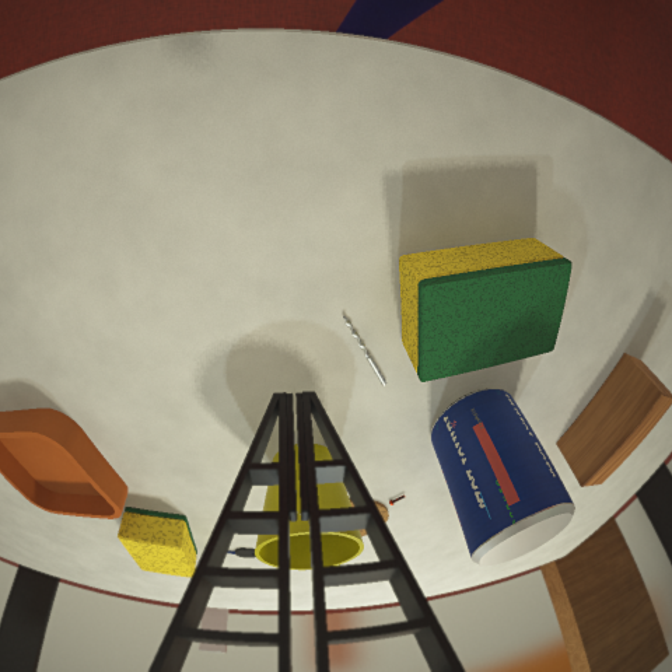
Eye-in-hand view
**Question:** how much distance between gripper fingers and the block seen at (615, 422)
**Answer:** ~31.6 cm

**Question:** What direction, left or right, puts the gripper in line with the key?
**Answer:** Left

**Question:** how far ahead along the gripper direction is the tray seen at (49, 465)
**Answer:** ~8.1 cm

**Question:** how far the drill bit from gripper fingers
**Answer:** ~11.3 cm

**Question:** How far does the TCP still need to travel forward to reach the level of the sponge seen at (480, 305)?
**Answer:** ~5.5 cm

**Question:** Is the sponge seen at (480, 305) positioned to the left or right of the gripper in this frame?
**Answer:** Right

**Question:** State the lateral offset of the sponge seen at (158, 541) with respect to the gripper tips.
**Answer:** 12.5 cm left

